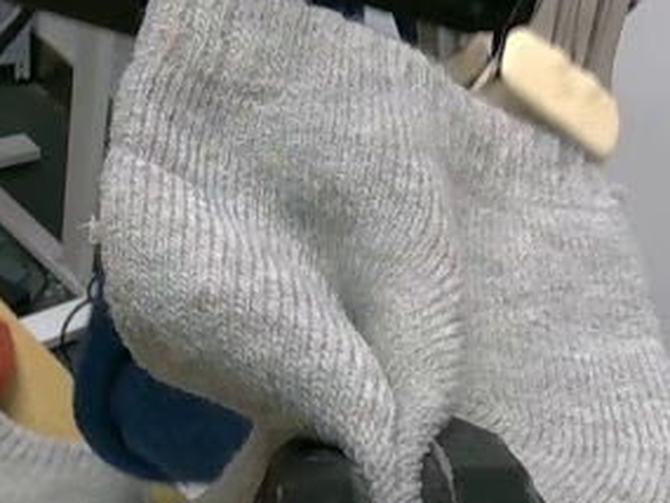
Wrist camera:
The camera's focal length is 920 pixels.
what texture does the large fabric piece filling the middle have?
ribbed knit
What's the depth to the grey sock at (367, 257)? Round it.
Looks like 10 cm.
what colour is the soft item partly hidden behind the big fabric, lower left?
It's dark blue.
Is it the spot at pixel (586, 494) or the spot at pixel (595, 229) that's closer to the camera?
That would be the spot at pixel (586, 494).
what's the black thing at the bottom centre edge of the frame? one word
gripper
